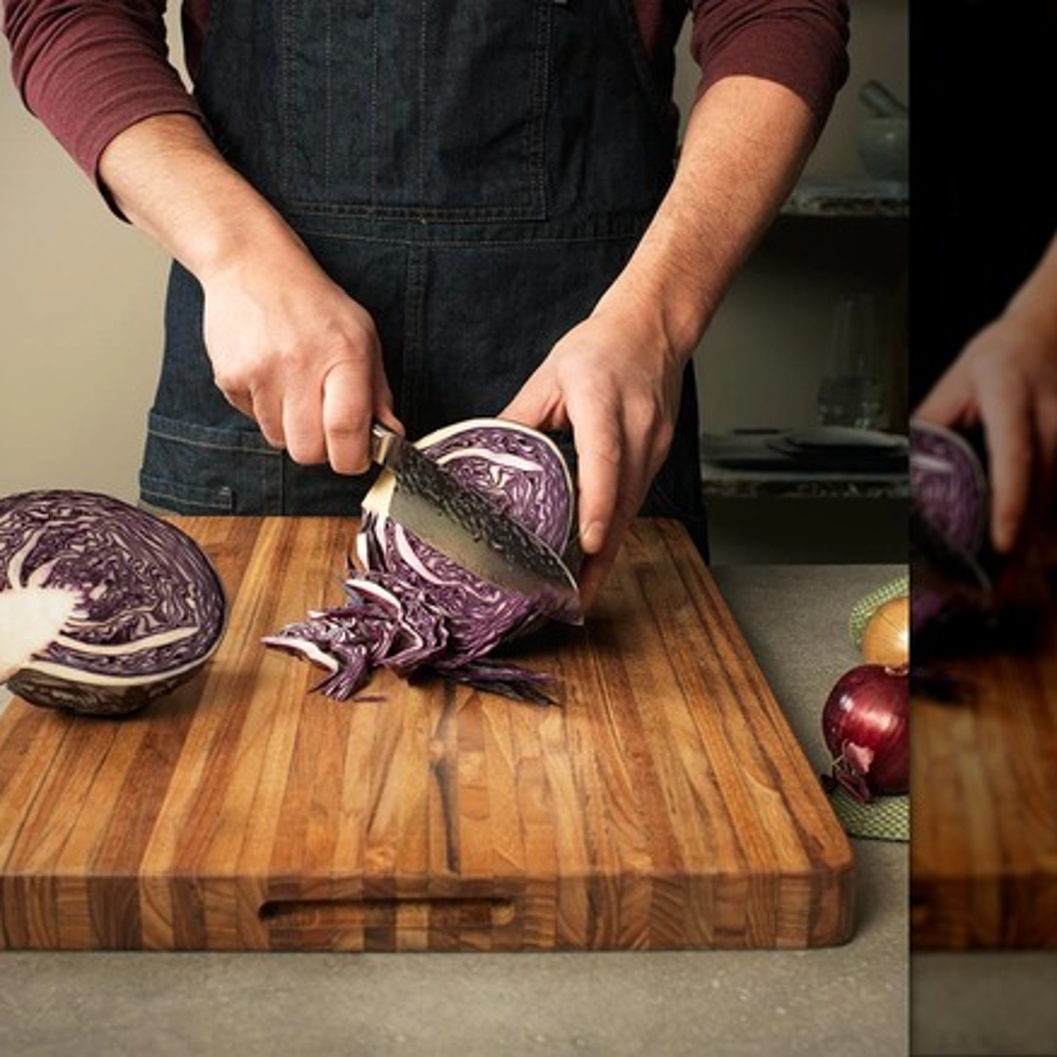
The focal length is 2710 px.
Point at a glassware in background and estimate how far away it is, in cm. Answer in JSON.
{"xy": [853, 368], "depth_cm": 287.1}
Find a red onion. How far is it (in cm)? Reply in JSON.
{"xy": [869, 730], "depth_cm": 144.7}
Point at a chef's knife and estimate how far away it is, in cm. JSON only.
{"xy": [469, 527], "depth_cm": 162.3}
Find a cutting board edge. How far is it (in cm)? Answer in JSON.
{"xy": [423, 891], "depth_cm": 131.1}
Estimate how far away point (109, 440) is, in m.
3.195
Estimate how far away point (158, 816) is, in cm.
137.8
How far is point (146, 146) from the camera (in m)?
1.764
